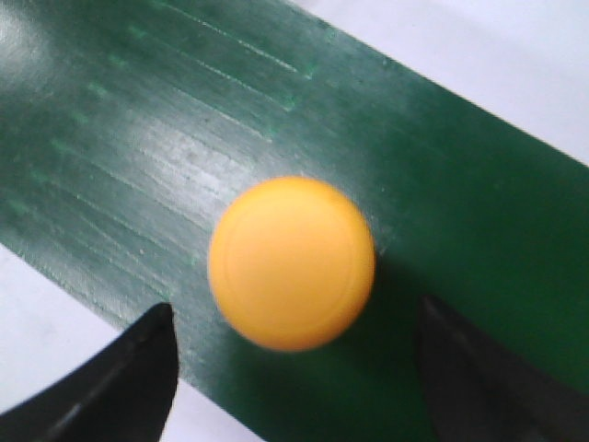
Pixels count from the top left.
Operator: Depth of the spot at [271, 224] from the viewer?
Options: 106 millimetres | 49 millimetres
Robot: 106 millimetres
Operator: In this picture, how far from the camera is the spot at [22, 416]?
Options: 127 millimetres | 238 millimetres | 445 millimetres | 68 millimetres
Robot: 68 millimetres
Operator: Please compute the straight-line distance between the spot at [280, 227] and the spot at [316, 253]. [mm]
Robot: 10 millimetres
